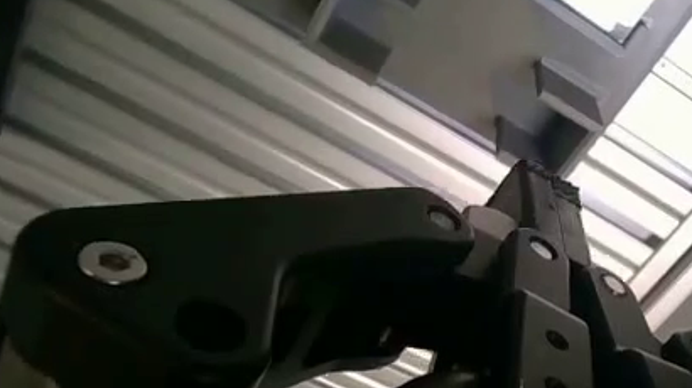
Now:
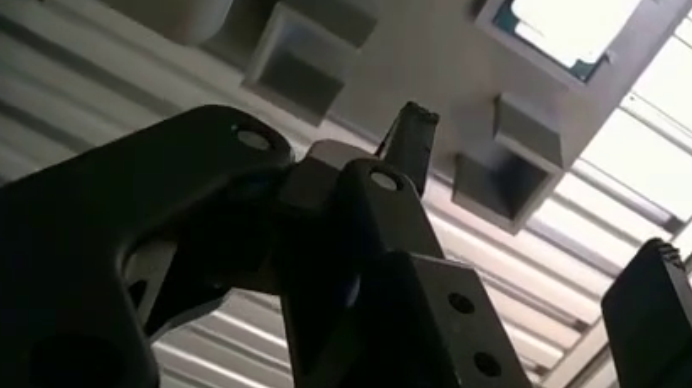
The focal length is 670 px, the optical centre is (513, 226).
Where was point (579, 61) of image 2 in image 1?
[618, 25]
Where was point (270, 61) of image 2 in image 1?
[329, 21]
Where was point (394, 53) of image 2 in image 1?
[440, 18]
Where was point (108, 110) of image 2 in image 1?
[165, 75]
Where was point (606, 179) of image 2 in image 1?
[638, 143]
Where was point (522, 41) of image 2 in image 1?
[564, 6]
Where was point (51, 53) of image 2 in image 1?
[113, 19]
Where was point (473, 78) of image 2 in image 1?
[515, 43]
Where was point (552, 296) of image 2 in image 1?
hidden
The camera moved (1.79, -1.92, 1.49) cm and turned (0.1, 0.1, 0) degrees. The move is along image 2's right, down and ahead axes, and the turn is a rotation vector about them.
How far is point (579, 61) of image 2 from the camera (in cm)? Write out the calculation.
Match in image 1: (618, 25)
Lens distortion: small
Without the rotation = (618, 25) rotated by (-0.1, -0.1, 0) degrees = (617, 26)
Parallax in x = 617 - 579 = 38 px
Pixels from centre = 617 - 513 = 104 px
Depth = (focal length * move right - pixels from centre * move ahead) / parallax = (670 * 1.79 - 104 * 1.49) / 38 = (1199.3 - 154.96) / 38 = 1044.34 / 38 = 27.5 cm
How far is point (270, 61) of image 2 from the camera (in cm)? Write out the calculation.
Match in image 1: (329, 21)
Lens distortion: small
Without the rotation = (329, 21) rotated by (-0.1, -0.1, 0) degrees = (328, 22)
Parallax in x = 328 - 270 = 58 px
Pixels from centre = 328 - 513 = -185 px
Depth = (focal length * move right - pixels from centre * move ahead) / parallax = (670 * 1.79 - (-185) * 1.49) / 58 = (1199.3 - (-275.65)) / 58 = 1474.95 / 58 = 25.4 cm
